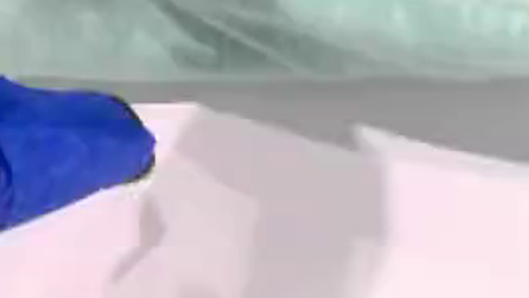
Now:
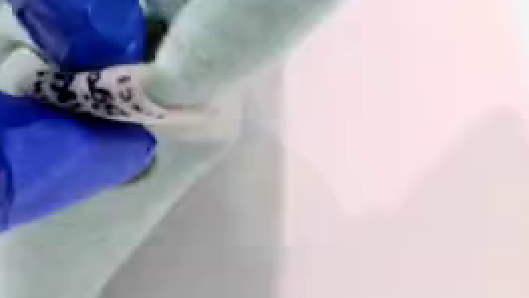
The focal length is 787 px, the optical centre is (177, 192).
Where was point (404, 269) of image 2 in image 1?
out of view
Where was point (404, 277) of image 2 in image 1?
out of view
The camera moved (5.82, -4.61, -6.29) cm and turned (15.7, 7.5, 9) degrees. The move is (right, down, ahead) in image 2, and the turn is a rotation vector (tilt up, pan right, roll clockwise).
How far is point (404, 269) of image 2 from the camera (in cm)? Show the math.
In image 1: out of view, so can't triangulate
Depth: about 18.3 cm
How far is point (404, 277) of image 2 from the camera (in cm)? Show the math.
In image 1: out of view, so can't triangulate
Depth: about 18.2 cm
